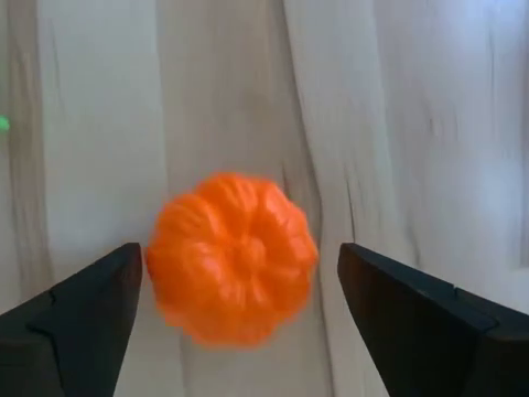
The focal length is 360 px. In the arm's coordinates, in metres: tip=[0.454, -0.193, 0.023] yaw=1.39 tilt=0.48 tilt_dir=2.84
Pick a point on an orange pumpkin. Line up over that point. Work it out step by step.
Orange pumpkin: at (231, 251)
Where the gripper would land: (251, 258)
Error right in the image ≈ -0.005 m
Error up in the image ≈ 0.002 m
Image right, in the arm's axes = (cos(yaw), sin(yaw)) = (cos(1.39), sin(1.39)) = (0.180, 0.984)
Image up, in the arm's axes = (-sin(yaw), cos(yaw)) = (-0.984, 0.180)
Move = error right × image right + error up × image up = -0.005 × (0.180, 0.984) + 0.002 × (-0.984, 0.180) = (-0.003, -0.005) m
Goal = tip + move = (0.454, -0.193) + (-0.003, -0.005) = (0.451, -0.198) m
Distance to move = √((-0.003)² + (-0.005)²) = 0.006 m
Lined up before moving (within 0.02 m)? 0.006 < 0.02, so yes
